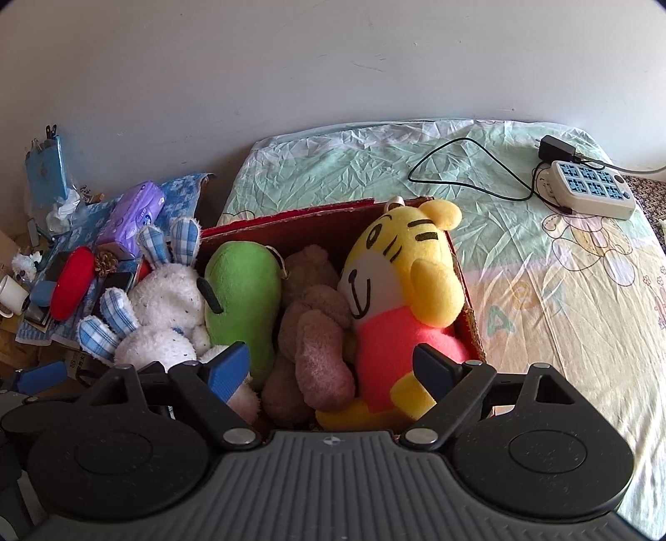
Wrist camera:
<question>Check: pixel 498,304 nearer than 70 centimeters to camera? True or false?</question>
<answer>true</answer>
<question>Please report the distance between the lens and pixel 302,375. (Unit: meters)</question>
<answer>0.201 meters</answer>
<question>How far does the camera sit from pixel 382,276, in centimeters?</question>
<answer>20.8 centimeters</answer>
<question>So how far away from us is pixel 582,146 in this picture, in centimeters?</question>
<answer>44.1 centimeters</answer>
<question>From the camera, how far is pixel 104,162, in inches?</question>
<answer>25.6 inches</answer>
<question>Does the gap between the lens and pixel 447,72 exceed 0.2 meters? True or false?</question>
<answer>true</answer>
